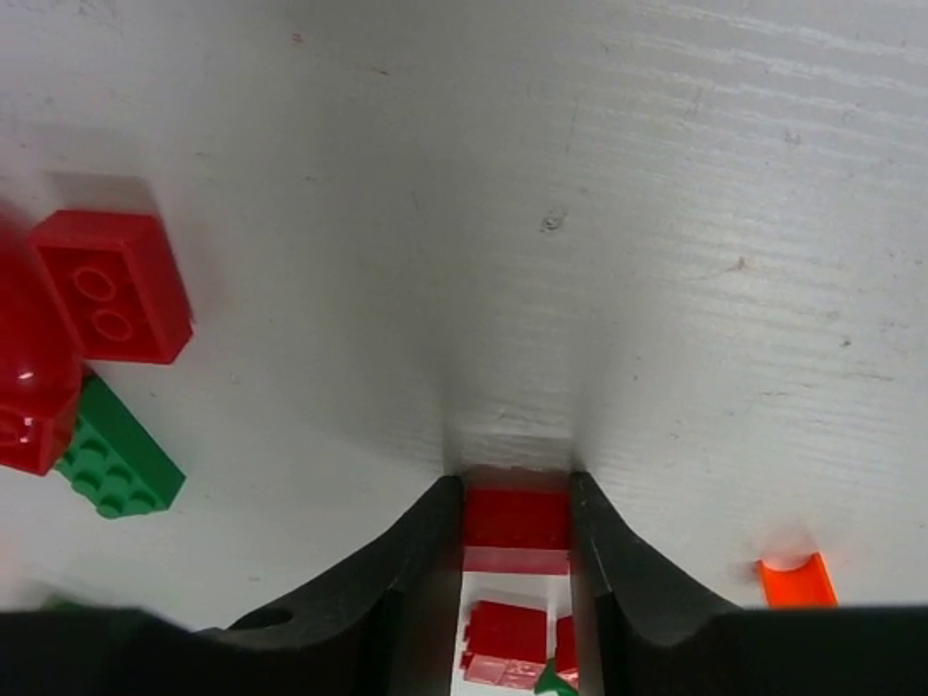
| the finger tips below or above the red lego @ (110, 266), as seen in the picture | below |
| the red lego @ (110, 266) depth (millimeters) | 107 |
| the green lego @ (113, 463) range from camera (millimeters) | 137 |
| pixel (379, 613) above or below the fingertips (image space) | below |
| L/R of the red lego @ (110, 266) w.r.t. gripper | left |
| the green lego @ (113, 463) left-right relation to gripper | left |
